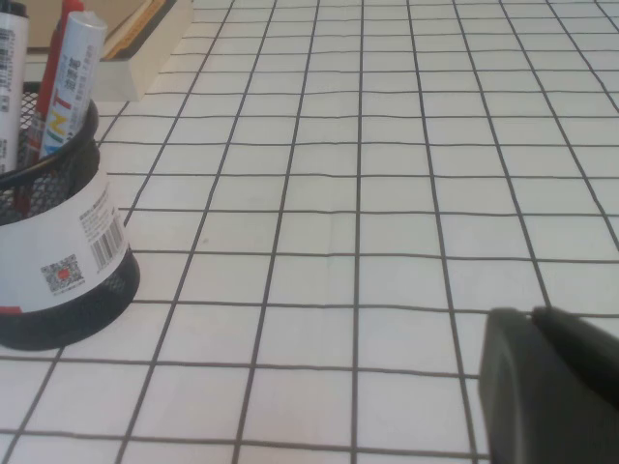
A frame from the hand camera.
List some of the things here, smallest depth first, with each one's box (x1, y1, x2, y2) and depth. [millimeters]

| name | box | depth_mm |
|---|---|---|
| white marker pen | [40, 12, 106, 159] | 232 |
| black mesh pen holder | [0, 84, 139, 350] | 242 |
| red pen | [15, 0, 84, 216] | 275 |

